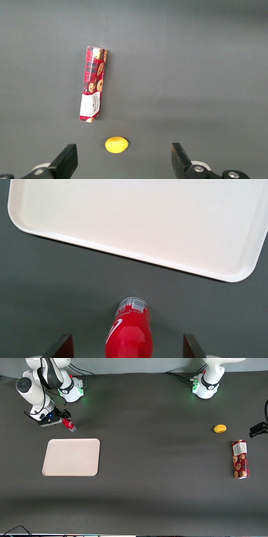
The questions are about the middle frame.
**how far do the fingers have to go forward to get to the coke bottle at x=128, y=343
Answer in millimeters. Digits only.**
29

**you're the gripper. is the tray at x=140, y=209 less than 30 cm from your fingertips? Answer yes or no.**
Yes

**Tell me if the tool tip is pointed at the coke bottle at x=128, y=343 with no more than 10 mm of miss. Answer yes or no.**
No

